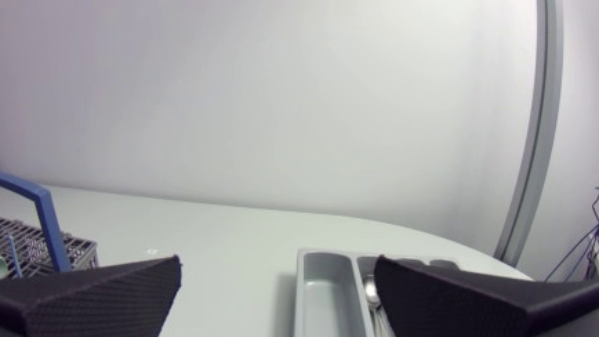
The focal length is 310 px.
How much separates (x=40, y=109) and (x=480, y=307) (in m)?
1.051

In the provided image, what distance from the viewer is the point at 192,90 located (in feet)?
2.356

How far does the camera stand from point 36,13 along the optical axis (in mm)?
605

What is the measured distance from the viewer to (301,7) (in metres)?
0.679

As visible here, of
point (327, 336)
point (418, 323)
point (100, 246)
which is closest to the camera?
point (418, 323)

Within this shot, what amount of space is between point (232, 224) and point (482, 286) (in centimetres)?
65.8

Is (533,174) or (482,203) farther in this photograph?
(482,203)

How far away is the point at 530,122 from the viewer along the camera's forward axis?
0.566m

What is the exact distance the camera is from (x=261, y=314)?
1.332ft

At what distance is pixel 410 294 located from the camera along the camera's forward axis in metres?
0.079

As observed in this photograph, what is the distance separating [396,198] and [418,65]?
14.00 inches

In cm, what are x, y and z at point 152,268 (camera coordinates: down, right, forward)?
(2.8, -4.1, 7.7)

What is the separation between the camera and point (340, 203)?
32.20 inches

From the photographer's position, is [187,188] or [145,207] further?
[187,188]

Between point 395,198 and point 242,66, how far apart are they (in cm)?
51.9

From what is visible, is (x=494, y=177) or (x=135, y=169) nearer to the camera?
(x=135, y=169)

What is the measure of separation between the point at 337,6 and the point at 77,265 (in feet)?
2.386

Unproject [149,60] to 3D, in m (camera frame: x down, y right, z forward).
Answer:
(-0.276, -0.368, 0.687)

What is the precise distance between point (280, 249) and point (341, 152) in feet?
0.999

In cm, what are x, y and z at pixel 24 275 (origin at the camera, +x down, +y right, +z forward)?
(10.7, -28.3, 21.6)

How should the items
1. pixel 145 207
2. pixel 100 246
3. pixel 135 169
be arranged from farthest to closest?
pixel 135 169 > pixel 145 207 > pixel 100 246

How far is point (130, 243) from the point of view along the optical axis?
21.03 inches

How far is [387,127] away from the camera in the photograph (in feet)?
2.526
